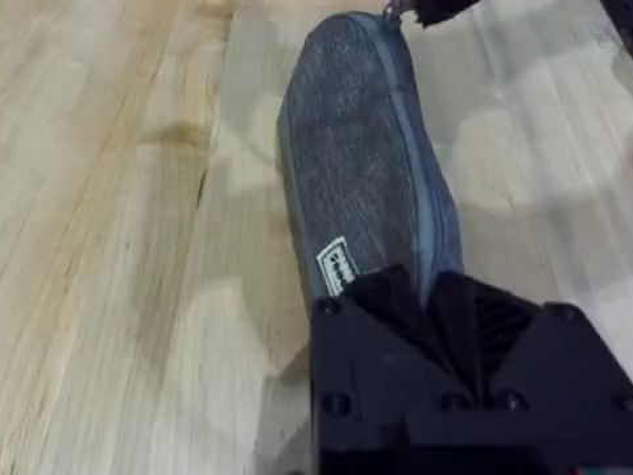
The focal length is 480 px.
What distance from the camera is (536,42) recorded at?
1.514 feet

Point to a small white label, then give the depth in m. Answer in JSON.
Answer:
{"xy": [335, 268], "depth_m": 0.232}

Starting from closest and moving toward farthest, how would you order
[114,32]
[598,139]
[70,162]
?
1. [70,162]
2. [114,32]
3. [598,139]

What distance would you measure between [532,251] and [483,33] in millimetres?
243

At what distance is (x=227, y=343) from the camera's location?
0.809 ft

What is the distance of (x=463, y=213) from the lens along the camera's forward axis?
12.82 inches

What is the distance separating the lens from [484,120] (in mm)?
384

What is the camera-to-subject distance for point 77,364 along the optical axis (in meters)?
0.228

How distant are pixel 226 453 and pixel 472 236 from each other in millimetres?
199

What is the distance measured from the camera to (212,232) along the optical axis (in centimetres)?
28.2

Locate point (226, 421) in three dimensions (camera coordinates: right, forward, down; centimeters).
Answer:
(-4.3, 22.5, 8.7)

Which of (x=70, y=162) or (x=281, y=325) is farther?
(x=70, y=162)

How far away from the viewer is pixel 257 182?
30.9cm

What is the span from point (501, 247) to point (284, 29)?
0.250 meters

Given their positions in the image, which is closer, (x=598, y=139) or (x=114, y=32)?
(x=114, y=32)

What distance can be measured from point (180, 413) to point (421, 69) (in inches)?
12.86

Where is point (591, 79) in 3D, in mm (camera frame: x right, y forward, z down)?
(247, 441, -142)

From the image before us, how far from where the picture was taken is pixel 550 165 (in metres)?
0.367
